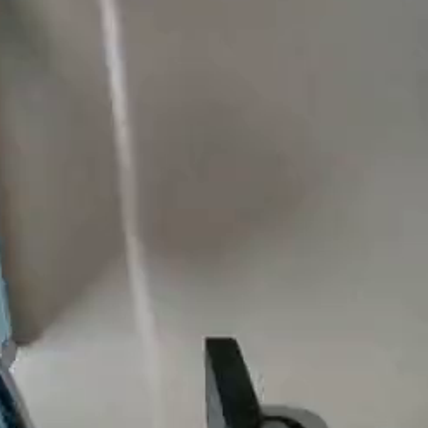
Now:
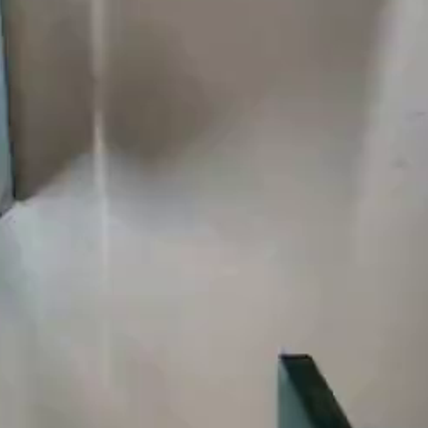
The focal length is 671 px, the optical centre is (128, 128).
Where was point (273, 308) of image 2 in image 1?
[415, 412]
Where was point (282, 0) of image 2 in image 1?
out of view
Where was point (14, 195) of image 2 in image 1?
[16, 341]
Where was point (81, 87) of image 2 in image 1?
[100, 171]
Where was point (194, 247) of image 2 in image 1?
[290, 355]
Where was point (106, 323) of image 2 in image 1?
out of view
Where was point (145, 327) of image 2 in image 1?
out of view
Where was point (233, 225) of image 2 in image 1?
[347, 315]
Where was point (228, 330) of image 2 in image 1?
out of view
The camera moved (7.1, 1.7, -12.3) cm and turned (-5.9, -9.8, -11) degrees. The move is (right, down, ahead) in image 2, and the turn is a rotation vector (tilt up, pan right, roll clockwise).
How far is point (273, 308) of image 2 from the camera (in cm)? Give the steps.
Match in image 1: (415, 412)
Lens distortion: small
Corrected for the turn = (415, 412) rotated by (5.9, 9.8, 11) degrees = (488, 416)
Disparity in x = 488 - 273 = 215 px
Pixels from centre = 488 - 128 = 360 px
Depth = (focal length * move right - pixels from centre * move ahead) / disparity = (671 * 7.1 - 360 * (-12.3)) / 215 = (4764.1 - (-4428)) / 215 = 9192.1 / 215 = 42.8 cm
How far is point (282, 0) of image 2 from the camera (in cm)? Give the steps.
Match in image 1: out of view, so can't triangulate
Depth ~ 34.4 cm
